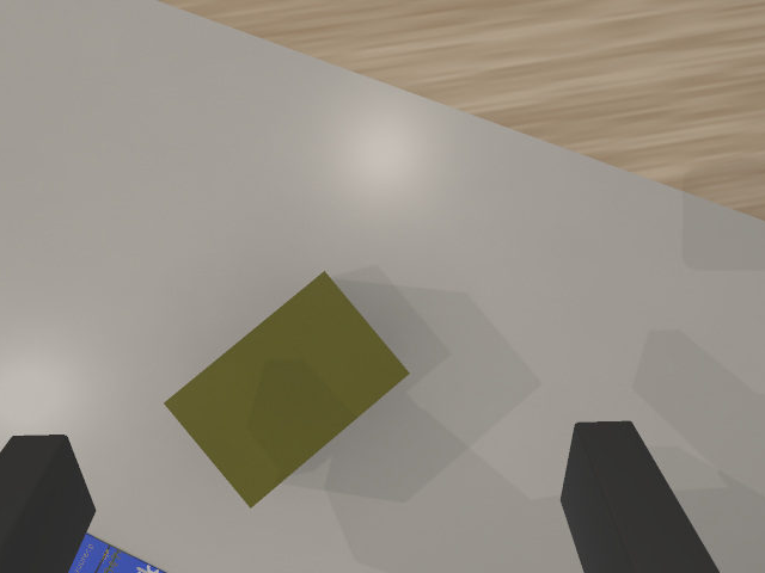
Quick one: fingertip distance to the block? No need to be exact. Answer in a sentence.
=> The gap between the jaw tips and the block is about 61 millimeters.
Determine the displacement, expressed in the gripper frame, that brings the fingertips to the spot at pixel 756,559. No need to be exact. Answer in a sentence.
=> My fingers reach the spot at pixel 756,559 once I move 129 millimeters to the right, 94 millimeters down and 49 millimeters forward.
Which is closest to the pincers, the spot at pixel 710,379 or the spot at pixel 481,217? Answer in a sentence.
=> Of the spot at pixel 710,379 and the spot at pixel 481,217, the one the claw is nearest to is the spot at pixel 481,217.
